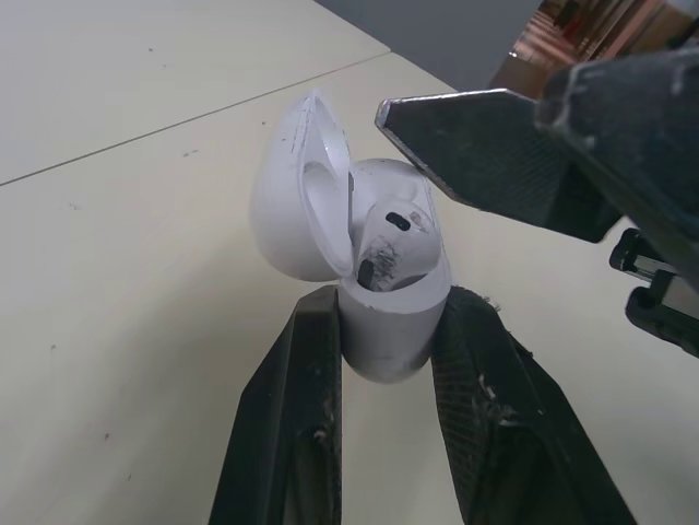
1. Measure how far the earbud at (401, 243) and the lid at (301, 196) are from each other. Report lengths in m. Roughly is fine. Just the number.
0.02
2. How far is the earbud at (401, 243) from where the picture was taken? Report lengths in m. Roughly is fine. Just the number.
0.07
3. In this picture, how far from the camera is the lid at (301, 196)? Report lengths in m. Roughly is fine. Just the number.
0.07
